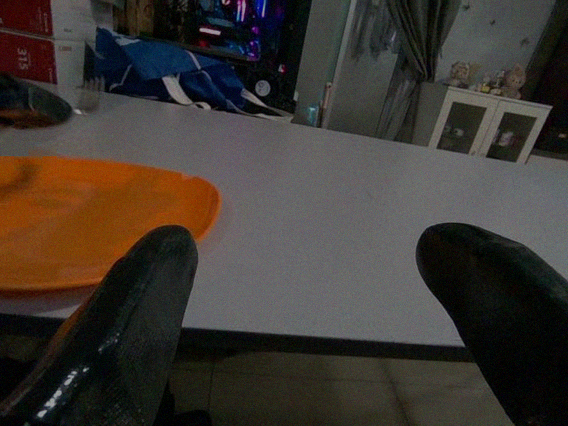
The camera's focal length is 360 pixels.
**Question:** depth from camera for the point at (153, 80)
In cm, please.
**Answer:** 87.7

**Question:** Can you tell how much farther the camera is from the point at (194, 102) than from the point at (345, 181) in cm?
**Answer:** 42.9

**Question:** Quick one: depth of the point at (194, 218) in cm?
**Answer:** 32.2

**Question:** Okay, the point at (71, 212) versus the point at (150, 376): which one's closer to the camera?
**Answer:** point at (150, 376)

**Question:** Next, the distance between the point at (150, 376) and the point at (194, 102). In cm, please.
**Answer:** 95.8

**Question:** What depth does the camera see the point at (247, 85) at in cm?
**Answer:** 111.6

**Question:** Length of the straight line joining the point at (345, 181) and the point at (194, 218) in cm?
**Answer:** 26.5

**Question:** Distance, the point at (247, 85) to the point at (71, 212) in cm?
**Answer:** 91.1

